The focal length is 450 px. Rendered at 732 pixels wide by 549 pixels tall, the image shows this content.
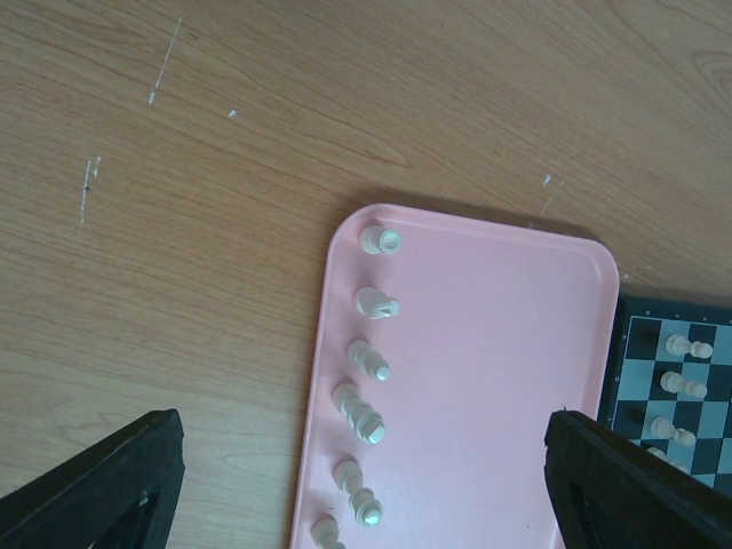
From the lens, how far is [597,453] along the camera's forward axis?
0.241ft

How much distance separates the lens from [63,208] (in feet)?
0.719

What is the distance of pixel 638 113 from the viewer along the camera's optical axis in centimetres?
33.1

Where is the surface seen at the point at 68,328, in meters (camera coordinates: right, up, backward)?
(-0.149, -0.026, -0.225)

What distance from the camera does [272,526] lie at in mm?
272

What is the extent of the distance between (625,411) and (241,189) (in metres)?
0.319

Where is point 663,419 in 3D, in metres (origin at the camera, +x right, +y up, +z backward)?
(0.237, -0.112, -0.347)

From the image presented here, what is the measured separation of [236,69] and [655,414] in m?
0.386

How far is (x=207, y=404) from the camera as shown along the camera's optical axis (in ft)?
0.826

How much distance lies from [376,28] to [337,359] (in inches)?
7.79

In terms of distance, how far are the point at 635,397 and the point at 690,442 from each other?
1.86 inches

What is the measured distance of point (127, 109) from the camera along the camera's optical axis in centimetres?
22.4

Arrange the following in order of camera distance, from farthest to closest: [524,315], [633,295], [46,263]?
[633,295]
[524,315]
[46,263]

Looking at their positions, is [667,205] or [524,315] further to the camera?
[667,205]

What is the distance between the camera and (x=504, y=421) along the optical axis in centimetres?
31.8

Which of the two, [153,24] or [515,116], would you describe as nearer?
[153,24]

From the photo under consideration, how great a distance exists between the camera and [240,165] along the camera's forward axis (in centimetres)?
24.4
